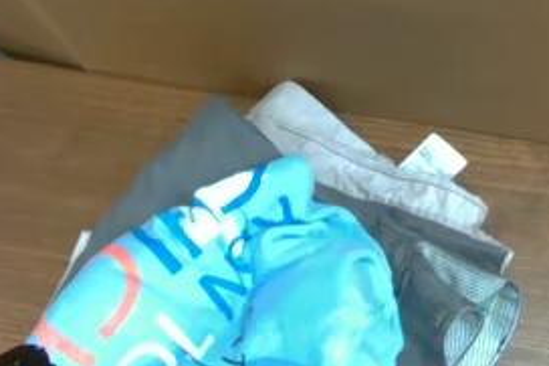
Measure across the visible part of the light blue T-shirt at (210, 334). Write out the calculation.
True size ≈ 19.9 cm
Endpoints: (31, 336), (400, 333)
Size in the image = √((400 − 31)² + (336 − 333)²) = 369 px
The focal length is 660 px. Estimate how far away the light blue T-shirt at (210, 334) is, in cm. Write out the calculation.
Distance = focal length × true size / size in the image = 660 × 19.9 / 369 = 35.6 cm
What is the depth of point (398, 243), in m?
0.41
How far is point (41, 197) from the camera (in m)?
0.51
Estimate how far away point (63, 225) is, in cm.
49.8
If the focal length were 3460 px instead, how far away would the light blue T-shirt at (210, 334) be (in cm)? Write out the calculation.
Distance = focal length × true size / size in the image = 3460 × 19.9 / 369 = 186.6 cm
